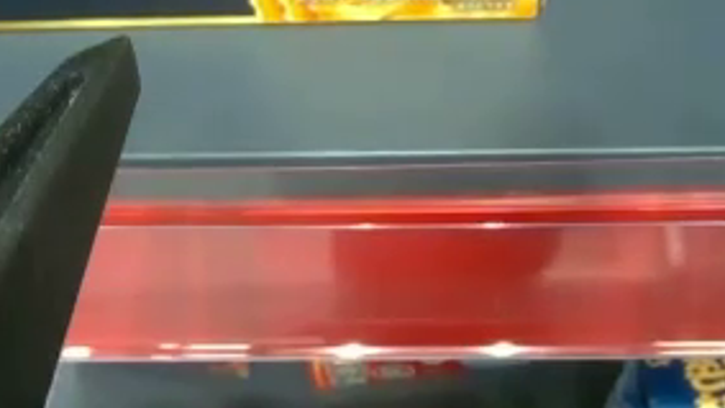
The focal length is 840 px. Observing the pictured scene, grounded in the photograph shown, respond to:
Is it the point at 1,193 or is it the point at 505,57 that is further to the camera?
the point at 505,57

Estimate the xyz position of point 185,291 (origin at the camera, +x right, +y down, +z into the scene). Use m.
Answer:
(-0.040, 0.019, 0.195)

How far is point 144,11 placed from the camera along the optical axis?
206 mm

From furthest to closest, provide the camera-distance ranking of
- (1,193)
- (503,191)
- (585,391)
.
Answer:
(585,391), (503,191), (1,193)

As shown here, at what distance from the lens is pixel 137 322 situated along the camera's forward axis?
0.658 ft

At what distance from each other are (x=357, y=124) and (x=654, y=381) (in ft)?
0.95

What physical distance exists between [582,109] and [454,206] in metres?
0.04

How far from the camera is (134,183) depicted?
18.6 cm

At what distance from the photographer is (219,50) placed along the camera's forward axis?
20.5 cm

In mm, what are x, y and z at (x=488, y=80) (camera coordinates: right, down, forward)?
(30, -29, 197)

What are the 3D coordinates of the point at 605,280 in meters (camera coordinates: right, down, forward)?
(0.054, 0.017, 0.187)

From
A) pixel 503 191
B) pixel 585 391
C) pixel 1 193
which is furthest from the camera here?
pixel 585 391

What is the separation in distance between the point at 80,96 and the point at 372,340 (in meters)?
0.11

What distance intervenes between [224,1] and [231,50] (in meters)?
0.01

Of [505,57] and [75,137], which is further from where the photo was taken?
[505,57]

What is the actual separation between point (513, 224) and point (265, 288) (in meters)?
0.06

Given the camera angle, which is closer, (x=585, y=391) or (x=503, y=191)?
(x=503, y=191)

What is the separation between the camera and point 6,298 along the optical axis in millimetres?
88

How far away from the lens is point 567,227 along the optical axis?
0.594ft

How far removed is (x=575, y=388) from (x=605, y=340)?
0.39 m

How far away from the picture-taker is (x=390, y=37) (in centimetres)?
20.5

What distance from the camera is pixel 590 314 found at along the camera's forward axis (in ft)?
0.63

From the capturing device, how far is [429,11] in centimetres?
20.3
